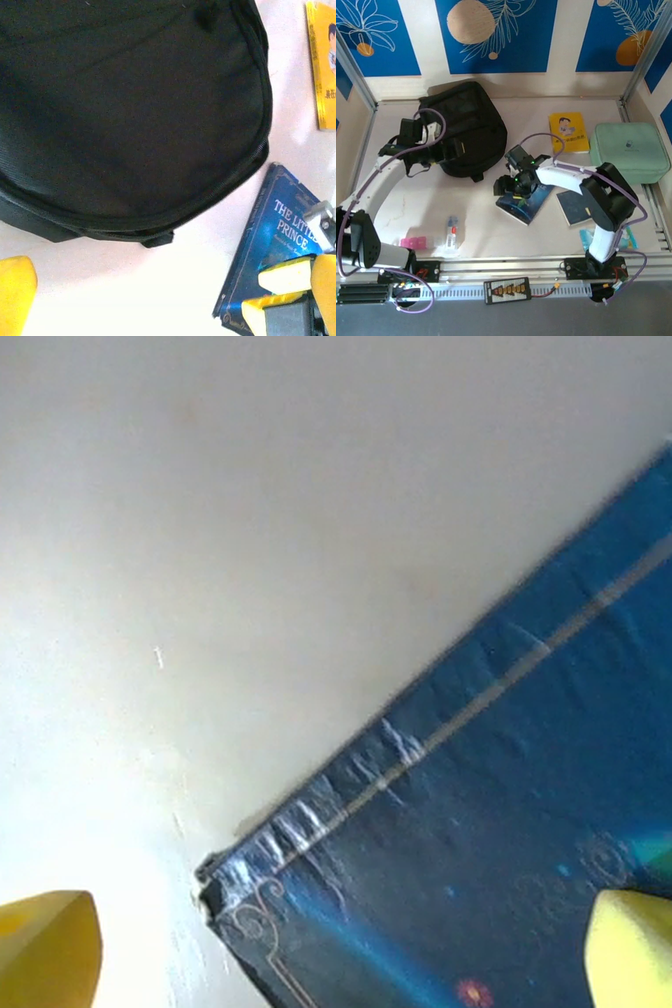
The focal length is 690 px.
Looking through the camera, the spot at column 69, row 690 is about 0.143 metres away.
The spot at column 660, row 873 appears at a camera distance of 0.089 metres.
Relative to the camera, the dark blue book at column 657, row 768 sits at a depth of 0.086 metres.
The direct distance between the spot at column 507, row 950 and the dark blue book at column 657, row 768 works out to 0.039 metres.
